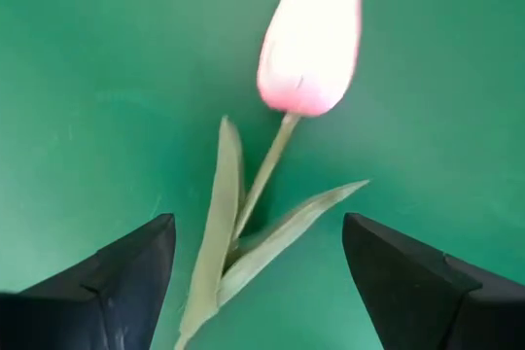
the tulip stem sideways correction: Right: 1.2 centimetres
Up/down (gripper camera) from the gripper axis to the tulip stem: Up
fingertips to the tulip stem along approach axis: 2.7 centimetres
